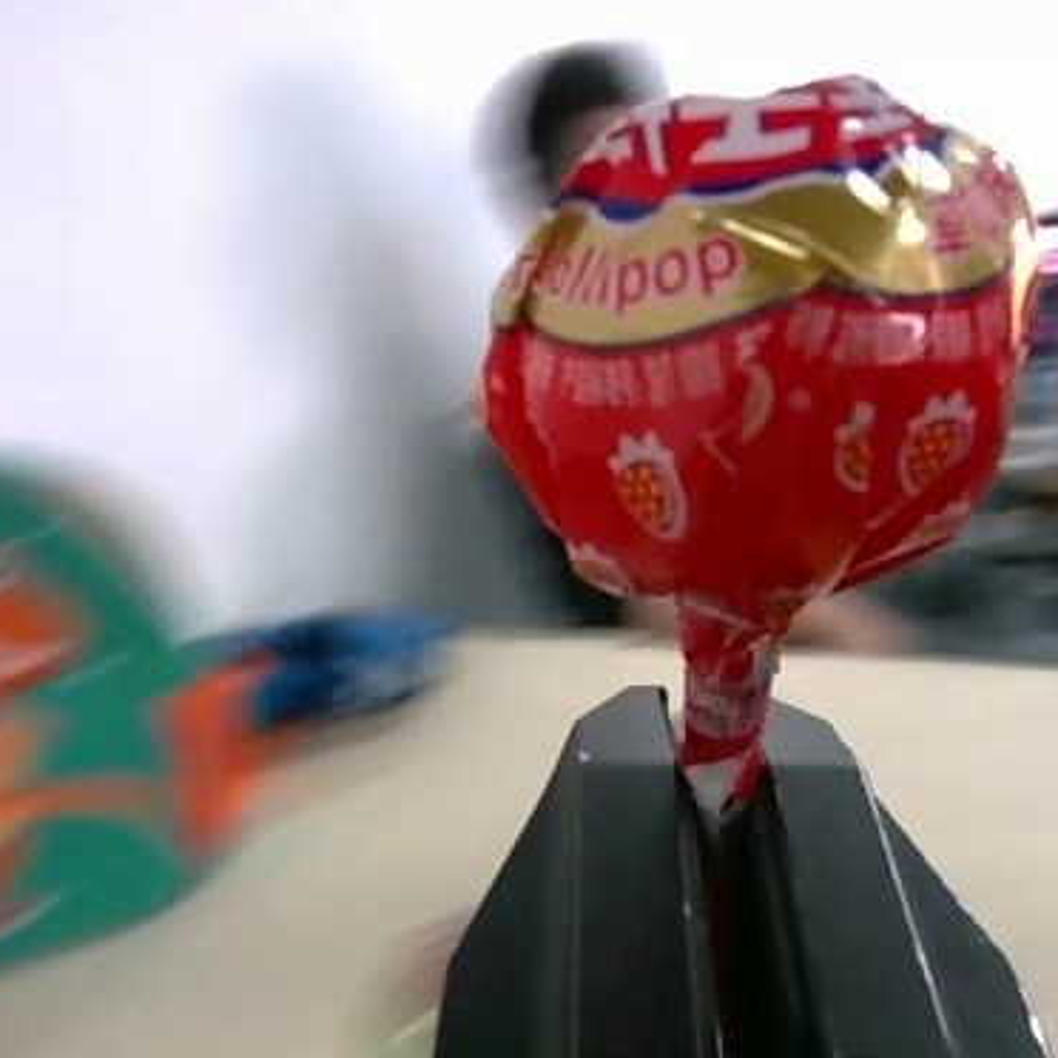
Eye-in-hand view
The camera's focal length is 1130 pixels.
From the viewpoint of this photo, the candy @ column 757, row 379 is 7 centimetres away.
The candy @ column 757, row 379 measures 3 centimetres across.
